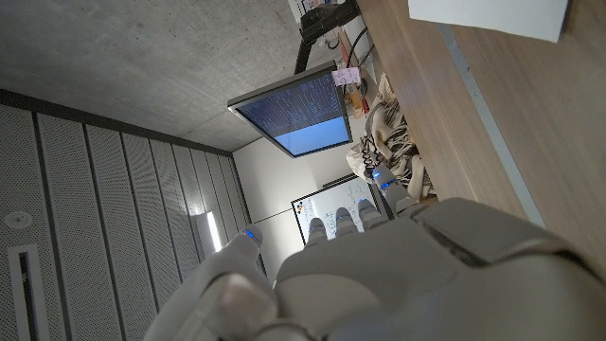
Compute the depth of point [361, 112] in camera coordinates. Measure in m. Along the camera's viewing axis, point [361, 112] is 1.62 meters out.
Not the pixel distance, the real one: how far is point [294, 231] from point [63, 156], in m? distance from point [294, 231] to point [63, 156] is roughly 1.95 meters
depth of point [63, 156]
Measure in m. Point [63, 156] lies at roughly 1.16 meters from the camera.
What distance is point [294, 231] from the camera at, in m? The distance from the camera to point [294, 231] is 2.52 meters.
So how far away from us is point [239, 195] in this picture, in m? The distance between the lens and point [239, 195] is 2.57 meters.
What's the depth of point [502, 43] in this frame, in m? Point [502, 43] has a depth from the camera of 0.16 meters.
what's the gap in depth from point [102, 235] to point [231, 152]
Measure in m. Seen from the camera, point [231, 152] lies further off than point [102, 235] by about 1.54 meters.
